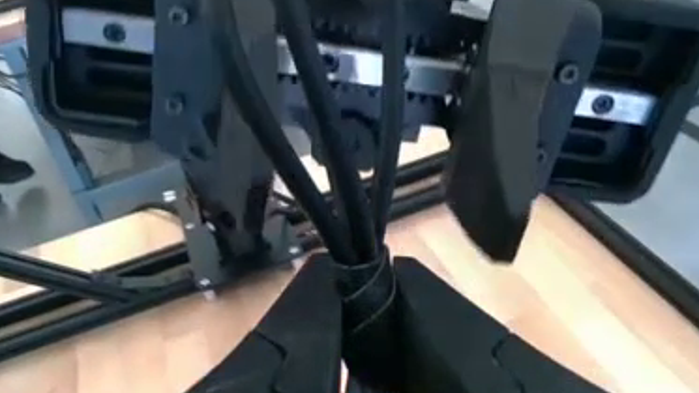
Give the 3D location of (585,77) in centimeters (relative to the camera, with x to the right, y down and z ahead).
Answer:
(6.2, -3.1, 16.3)

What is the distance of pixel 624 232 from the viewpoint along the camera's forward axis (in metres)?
0.674

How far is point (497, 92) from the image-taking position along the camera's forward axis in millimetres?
139

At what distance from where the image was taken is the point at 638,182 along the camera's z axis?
19.1 cm

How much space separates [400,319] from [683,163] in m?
2.255

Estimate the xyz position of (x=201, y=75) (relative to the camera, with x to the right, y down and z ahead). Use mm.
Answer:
(-39, -32, 156)

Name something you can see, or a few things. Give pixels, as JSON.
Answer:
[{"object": "looped black cable", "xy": [321, 68]}]

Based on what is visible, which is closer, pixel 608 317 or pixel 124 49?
pixel 124 49

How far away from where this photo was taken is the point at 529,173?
119 mm

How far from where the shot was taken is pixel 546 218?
72.1 cm

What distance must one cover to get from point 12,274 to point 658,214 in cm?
181.7

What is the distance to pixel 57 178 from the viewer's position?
2.409m

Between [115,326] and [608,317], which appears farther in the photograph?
[115,326]

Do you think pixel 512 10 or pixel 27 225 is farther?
pixel 27 225

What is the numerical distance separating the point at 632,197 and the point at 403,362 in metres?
0.133

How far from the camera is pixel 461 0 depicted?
0.183m

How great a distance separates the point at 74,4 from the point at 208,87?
48 millimetres

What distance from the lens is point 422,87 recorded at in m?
0.178
